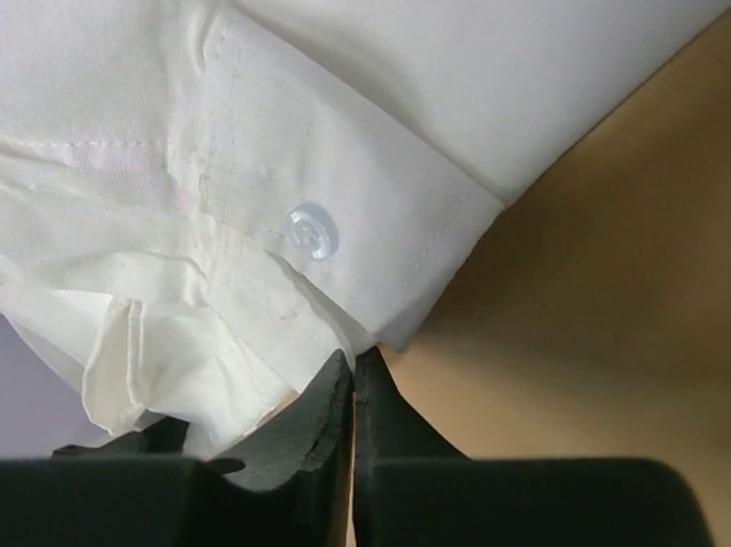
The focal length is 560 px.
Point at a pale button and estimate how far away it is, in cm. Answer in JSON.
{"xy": [310, 225], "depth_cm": 13.5}
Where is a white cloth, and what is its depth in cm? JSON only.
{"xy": [99, 60], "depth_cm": 14.0}
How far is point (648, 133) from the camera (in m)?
0.080
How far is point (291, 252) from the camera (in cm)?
14.2
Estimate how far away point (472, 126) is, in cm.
10.1
